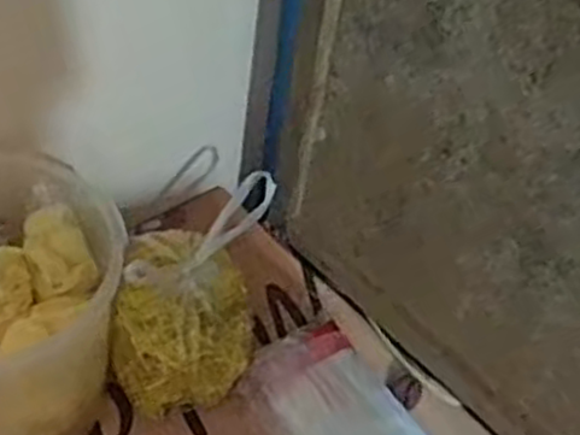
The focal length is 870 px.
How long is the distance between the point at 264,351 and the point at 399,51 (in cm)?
33.7

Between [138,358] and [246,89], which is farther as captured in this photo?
[246,89]

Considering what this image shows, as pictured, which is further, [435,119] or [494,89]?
[435,119]

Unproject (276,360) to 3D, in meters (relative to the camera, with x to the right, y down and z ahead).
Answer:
(-0.016, 0.154, 0.919)

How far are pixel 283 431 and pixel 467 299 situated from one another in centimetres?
22.4

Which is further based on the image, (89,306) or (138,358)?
(138,358)

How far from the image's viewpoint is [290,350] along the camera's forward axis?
92.7 centimetres

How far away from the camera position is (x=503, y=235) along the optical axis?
805 mm

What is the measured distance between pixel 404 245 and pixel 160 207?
1.018 feet

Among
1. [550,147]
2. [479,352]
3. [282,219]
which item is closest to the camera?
[550,147]

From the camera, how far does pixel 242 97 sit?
105.2 centimetres

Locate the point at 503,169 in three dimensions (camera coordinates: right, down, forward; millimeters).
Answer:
(177, -39, 773)

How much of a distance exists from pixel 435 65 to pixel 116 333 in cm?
39.3

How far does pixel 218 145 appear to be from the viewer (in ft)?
3.520

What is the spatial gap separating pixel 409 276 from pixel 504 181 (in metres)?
0.179

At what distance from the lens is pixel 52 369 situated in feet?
2.646

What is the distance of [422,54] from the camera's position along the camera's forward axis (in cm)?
80.0

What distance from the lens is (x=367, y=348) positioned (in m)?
0.991

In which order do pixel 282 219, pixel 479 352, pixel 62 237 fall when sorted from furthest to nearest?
pixel 282 219, pixel 479 352, pixel 62 237

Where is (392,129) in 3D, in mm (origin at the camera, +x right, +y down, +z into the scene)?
(95, -83, 868)

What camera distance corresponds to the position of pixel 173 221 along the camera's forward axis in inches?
42.36

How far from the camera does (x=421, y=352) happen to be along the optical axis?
0.948 m

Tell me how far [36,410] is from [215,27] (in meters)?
0.461
